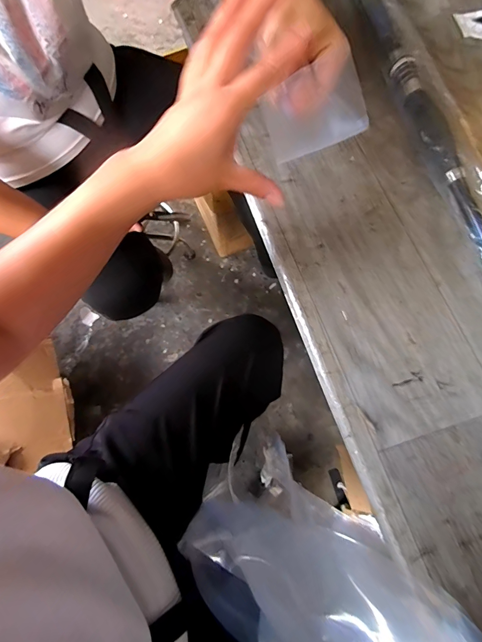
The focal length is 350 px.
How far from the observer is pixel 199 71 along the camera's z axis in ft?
0.865

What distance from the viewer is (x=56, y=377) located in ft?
2.697

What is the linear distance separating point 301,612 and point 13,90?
670mm

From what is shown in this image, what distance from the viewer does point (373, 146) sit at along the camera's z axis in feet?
1.289

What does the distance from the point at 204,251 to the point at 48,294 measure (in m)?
0.926

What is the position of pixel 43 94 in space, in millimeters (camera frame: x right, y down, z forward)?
(-277, -316, 478)

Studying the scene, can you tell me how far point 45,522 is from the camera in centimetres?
28.2

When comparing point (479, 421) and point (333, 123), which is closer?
point (333, 123)

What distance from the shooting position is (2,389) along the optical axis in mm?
761

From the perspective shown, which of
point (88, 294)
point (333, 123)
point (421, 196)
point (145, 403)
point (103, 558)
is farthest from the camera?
point (88, 294)

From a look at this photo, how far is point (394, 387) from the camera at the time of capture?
307 mm

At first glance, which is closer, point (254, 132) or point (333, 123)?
point (333, 123)

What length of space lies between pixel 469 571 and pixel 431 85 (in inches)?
17.64

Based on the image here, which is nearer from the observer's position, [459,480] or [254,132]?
[459,480]

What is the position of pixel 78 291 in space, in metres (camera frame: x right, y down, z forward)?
(-0.156, -0.027, 0.325)

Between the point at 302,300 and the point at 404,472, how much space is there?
168 millimetres

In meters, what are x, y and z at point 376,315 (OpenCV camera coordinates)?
(0.126, -0.005, 0.328)

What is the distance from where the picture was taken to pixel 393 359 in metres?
0.315

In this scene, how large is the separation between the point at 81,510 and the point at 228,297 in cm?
85.3

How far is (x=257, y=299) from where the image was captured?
3.721ft

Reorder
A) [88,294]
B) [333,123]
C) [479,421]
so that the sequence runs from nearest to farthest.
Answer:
1. [333,123]
2. [479,421]
3. [88,294]

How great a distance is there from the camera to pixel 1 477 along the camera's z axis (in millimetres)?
260

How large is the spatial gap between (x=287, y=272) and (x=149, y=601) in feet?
1.182
